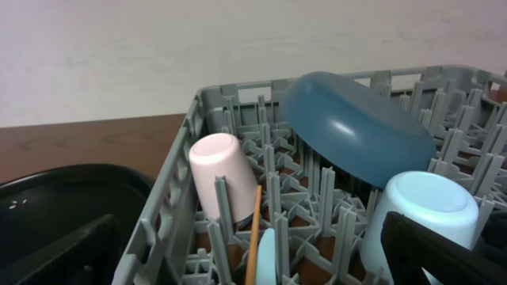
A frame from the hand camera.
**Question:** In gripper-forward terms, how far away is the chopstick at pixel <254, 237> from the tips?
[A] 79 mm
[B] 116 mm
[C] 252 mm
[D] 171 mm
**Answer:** B

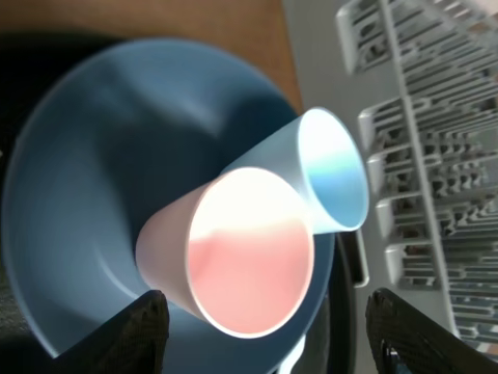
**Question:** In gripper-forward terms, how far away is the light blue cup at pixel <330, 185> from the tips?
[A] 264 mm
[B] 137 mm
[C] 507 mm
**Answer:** B

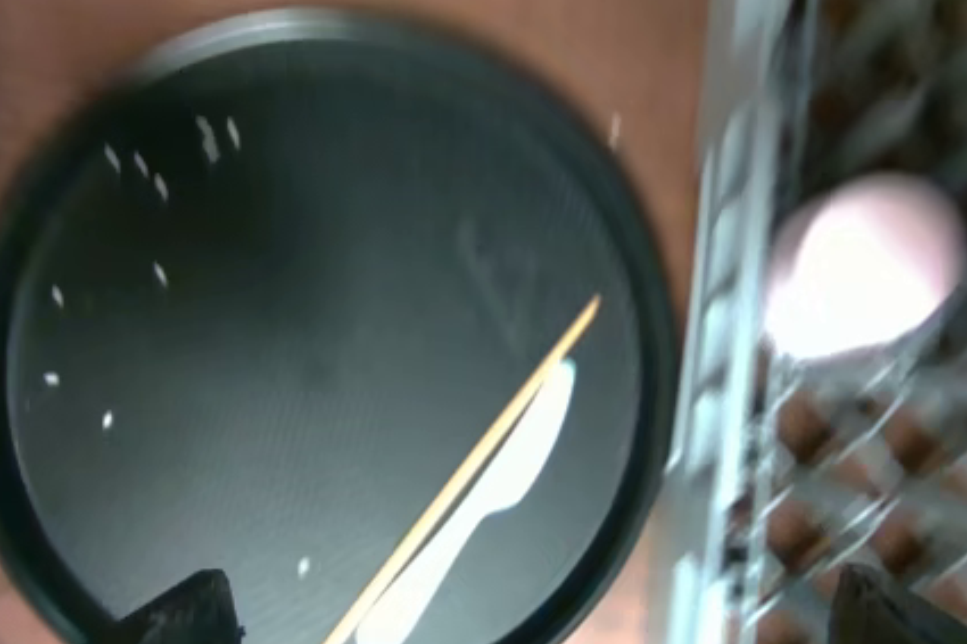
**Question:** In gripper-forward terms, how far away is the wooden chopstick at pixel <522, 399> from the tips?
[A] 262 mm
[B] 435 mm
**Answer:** A

